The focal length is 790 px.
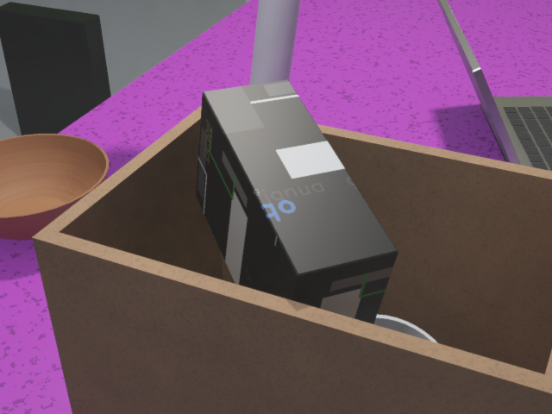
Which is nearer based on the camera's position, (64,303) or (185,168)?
(64,303)

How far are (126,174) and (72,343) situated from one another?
0.11 metres

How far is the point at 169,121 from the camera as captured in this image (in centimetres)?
107.7

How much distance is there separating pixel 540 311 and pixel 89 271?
0.32 metres

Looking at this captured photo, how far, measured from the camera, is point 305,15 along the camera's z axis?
55.99 inches

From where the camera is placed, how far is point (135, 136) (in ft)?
3.41

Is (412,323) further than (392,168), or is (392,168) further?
(412,323)

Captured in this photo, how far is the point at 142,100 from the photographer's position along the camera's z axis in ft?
3.72

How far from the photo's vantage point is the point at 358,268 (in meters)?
0.42

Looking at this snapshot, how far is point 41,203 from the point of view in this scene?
35.34 inches

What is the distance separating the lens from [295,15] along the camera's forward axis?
2.547 feet

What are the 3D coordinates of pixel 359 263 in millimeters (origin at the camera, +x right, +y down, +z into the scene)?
(44, 30, 417)

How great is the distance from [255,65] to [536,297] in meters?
0.39

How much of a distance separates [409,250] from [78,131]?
610 mm

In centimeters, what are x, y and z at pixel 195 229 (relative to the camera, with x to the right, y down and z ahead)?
(-6.3, 1.8, 62.0)

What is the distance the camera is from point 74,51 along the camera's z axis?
223.5 centimetres

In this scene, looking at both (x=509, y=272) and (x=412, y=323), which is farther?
(x=412, y=323)

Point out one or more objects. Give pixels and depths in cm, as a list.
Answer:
- box [287,203]: 43.8 cm
- bowl [21,183]: 91.6 cm
